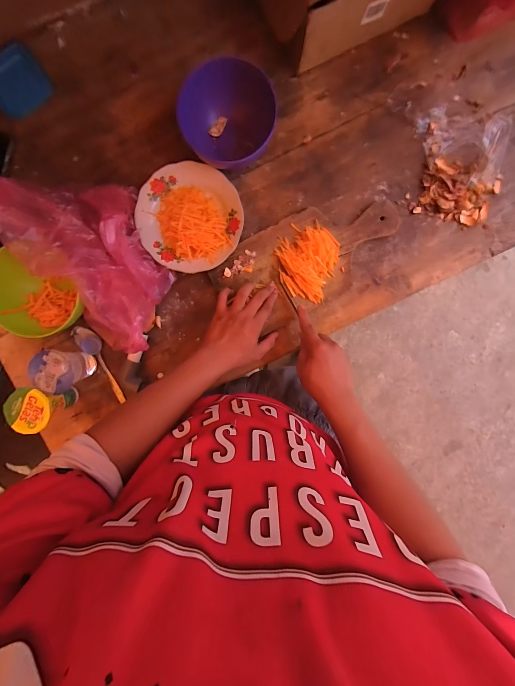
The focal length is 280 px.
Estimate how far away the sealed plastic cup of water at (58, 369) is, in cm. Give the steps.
Edge pixels: (28, 366), (96, 370)
Real size: about 11.9 cm
Size in pixels = sqrt((96 - 28)^2 + (370 - 366)^2) = 68 px
Distance from the camera = focal length * real size / size in pixels = 280 * 11.9 / 68 = 49.0 cm
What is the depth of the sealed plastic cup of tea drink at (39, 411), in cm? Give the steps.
Edge pixels: (4, 402), (75, 403)
Real size: about 12.5 cm
Size in pixels = sqrt((75 - 4)^2 + (403 - 402)^2) = 71 px
Distance from the camera = focal length * real size / size in pixels = 280 * 12.5 / 71 = 49.3 cm
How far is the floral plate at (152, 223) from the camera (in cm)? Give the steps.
Edge pixels: (189, 161), (189, 273)
Real size: about 19.7 cm
Size in pixels = 273 - 161 = 112 px
Distance from the camera = focal length * real size / size in pixels = 280 * 19.7 / 112 = 49.2 cm
